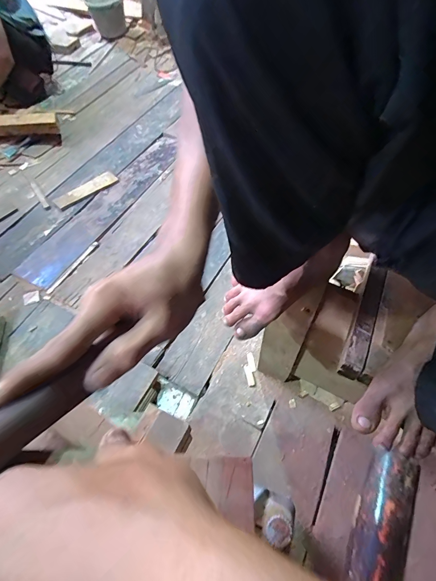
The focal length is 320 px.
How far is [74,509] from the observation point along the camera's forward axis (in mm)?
98

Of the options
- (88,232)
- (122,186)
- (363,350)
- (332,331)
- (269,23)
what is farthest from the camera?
(122,186)

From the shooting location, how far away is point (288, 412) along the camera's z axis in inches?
35.10

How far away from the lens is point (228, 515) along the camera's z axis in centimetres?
17.6

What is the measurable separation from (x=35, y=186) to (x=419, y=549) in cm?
180.8

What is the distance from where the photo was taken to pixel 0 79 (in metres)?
1.627

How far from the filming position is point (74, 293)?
1.108 m

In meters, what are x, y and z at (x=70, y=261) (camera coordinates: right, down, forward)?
(-0.553, -0.108, 1.197)

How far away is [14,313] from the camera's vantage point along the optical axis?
1054 millimetres

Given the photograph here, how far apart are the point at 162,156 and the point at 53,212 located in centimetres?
58.1

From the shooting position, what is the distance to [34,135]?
5.296 ft

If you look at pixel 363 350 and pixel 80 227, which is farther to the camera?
pixel 80 227

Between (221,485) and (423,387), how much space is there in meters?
0.263

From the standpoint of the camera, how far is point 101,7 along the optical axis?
80.99 inches

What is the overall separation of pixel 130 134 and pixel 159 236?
165.9 centimetres

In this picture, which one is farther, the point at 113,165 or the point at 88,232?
the point at 113,165

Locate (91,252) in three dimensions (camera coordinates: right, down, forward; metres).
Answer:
(-0.486, -0.145, 1.226)

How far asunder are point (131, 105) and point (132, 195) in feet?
2.497

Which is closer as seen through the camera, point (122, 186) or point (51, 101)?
point (122, 186)

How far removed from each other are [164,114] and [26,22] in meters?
0.801

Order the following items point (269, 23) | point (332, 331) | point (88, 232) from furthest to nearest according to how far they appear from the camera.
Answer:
point (88, 232), point (332, 331), point (269, 23)

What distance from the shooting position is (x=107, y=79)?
2.011m

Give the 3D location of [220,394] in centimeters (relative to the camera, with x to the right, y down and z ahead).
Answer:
(0.7, 30.5, 92.9)
